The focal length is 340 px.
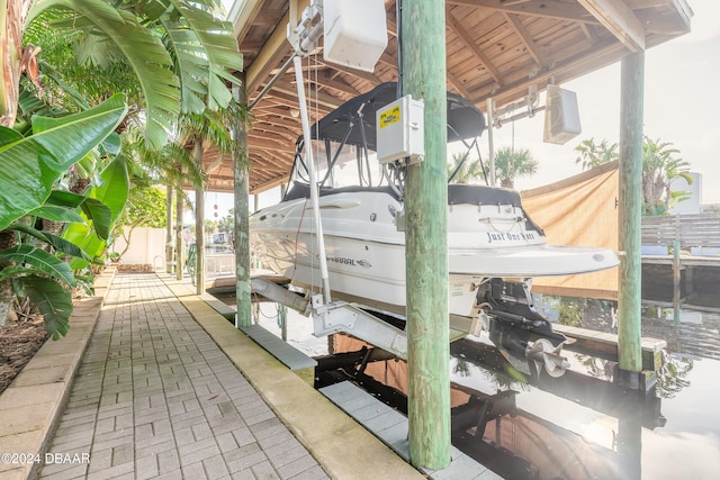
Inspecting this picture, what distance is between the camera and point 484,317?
3062 millimetres

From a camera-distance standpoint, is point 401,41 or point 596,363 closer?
point 401,41

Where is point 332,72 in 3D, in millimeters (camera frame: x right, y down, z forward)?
(-390, -2370, 4859)

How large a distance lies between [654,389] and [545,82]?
12.4 ft

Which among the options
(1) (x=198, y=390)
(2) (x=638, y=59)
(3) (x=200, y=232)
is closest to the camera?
(1) (x=198, y=390)

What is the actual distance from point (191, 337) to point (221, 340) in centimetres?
45

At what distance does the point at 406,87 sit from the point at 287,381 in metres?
2.29

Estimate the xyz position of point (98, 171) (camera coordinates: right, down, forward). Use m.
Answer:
(-3.54, -0.93, 4.66)

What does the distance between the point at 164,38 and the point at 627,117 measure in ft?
16.1

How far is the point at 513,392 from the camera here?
3725mm

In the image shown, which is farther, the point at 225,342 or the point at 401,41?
the point at 225,342

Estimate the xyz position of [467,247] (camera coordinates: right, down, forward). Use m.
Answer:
(0.88, 0.06, 2.81)

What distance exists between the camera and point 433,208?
1.68 meters

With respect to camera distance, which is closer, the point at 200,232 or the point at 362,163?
the point at 362,163

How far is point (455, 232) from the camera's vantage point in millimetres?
2891

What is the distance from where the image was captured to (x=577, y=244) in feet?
16.0

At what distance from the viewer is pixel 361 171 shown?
4.73 metres

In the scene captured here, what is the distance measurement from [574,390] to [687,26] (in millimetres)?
3803

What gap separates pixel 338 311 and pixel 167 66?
2939mm

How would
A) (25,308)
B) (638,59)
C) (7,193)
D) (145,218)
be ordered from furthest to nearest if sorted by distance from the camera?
(145,218)
(25,308)
(638,59)
(7,193)

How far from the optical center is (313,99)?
202 inches

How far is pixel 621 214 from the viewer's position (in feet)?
11.7

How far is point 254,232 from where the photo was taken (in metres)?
4.88
